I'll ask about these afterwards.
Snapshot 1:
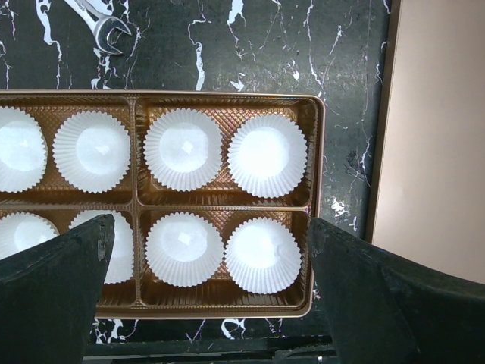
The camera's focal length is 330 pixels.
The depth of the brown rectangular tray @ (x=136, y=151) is two hundred eighty-nine millimetres.
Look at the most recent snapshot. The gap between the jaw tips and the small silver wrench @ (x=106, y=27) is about two hundred forty-seven millimetres.
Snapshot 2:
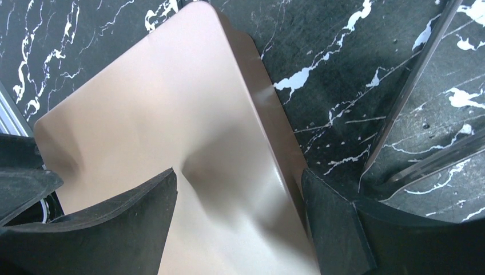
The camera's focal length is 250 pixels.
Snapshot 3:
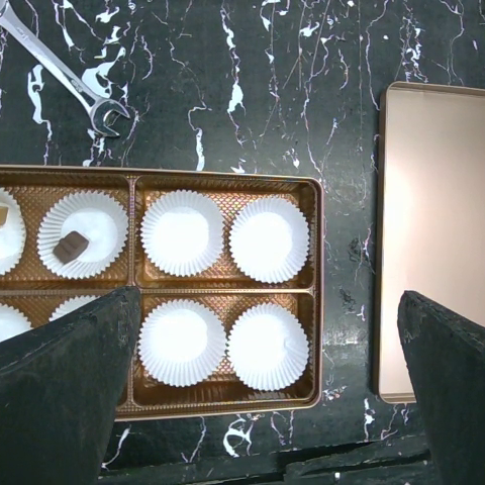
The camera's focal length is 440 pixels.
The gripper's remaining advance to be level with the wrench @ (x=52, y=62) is two hundred ninety millimetres.
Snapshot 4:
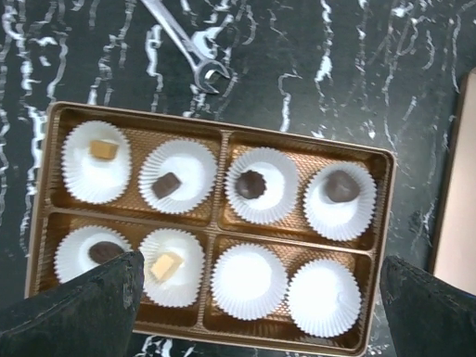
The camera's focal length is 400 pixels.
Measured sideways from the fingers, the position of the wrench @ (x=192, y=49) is seventy-four millimetres left.
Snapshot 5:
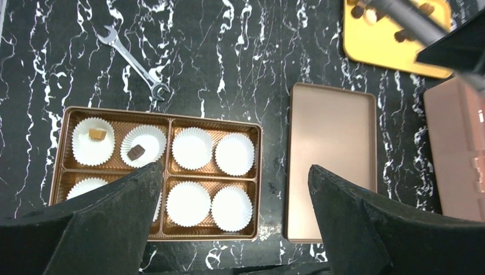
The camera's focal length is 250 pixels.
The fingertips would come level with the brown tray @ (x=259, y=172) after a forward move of one hundred fifty millimetres.
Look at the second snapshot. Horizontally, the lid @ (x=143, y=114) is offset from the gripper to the left.
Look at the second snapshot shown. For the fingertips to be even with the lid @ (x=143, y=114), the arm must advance thirty-seven millimetres.
